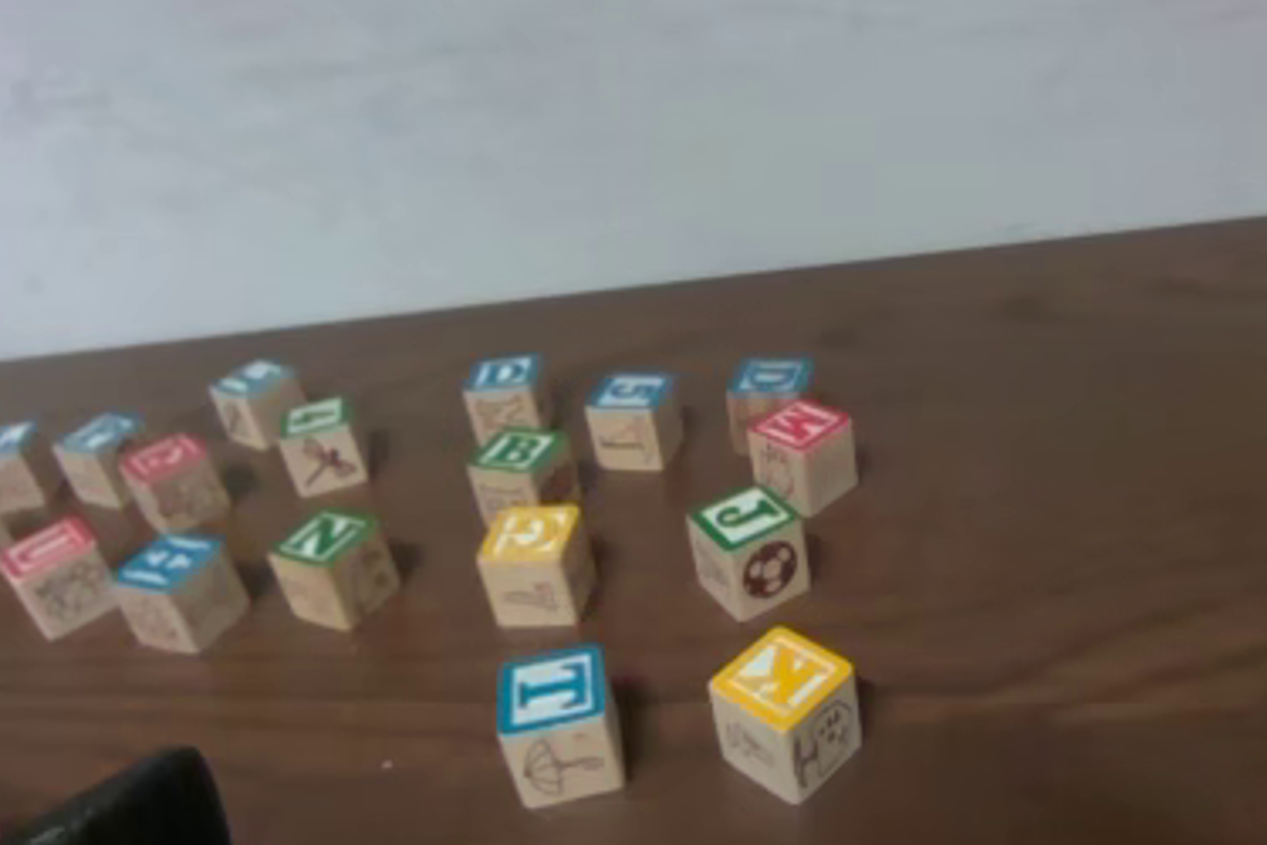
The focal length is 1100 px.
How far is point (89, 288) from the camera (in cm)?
63.5
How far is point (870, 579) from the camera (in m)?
0.38
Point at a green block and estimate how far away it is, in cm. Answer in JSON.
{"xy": [748, 515], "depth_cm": 36.9}
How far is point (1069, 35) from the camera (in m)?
0.55
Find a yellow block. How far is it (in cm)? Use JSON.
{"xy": [785, 670], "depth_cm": 30.4}
